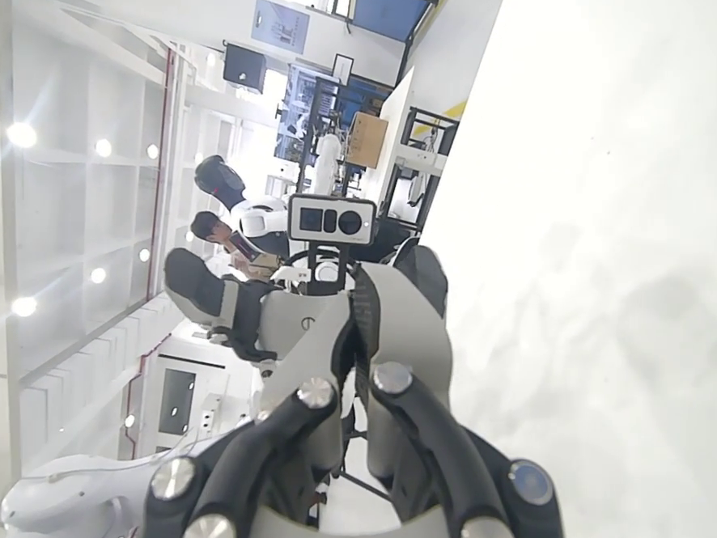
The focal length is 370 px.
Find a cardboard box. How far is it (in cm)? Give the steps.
Pixel: (368, 130)
Edges: (359, 165), (372, 116)
Size in the image = √((372 − 359)² + (165 − 116)²) = 51 px
True size ≈ 23.0 cm
Distance = focal length × true size / size in the image = 370 × 23.0 / 51 = 166.9 cm
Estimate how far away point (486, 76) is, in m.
0.528
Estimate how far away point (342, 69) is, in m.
4.691
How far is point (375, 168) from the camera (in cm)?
179.0
